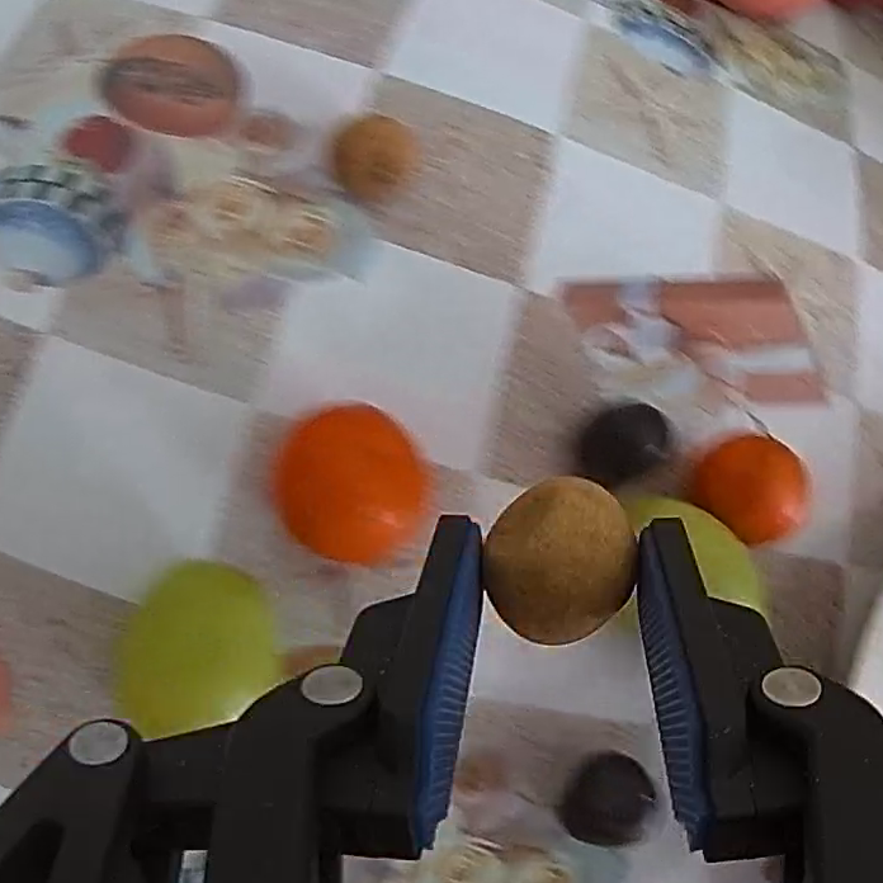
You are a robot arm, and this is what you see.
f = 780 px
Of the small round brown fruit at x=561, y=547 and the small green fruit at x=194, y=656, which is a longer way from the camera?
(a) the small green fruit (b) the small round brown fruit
a
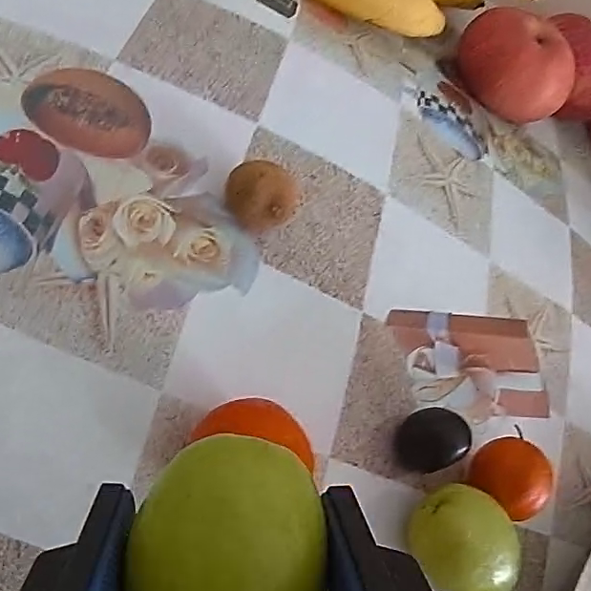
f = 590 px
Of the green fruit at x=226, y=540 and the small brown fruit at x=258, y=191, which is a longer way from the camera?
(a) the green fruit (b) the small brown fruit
b
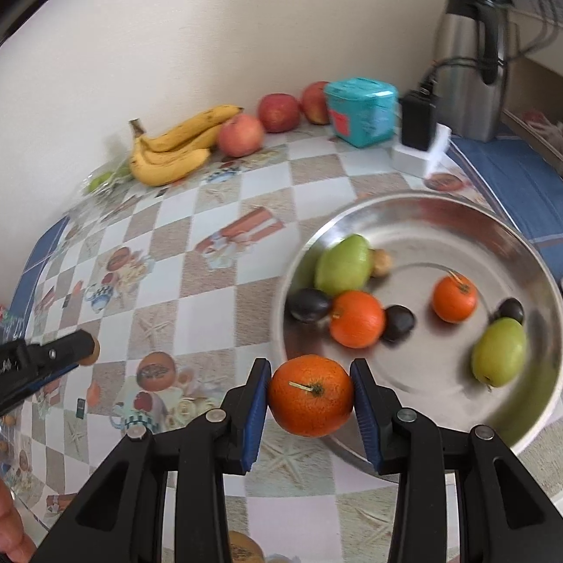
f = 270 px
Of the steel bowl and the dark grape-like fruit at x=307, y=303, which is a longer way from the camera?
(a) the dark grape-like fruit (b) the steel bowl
b
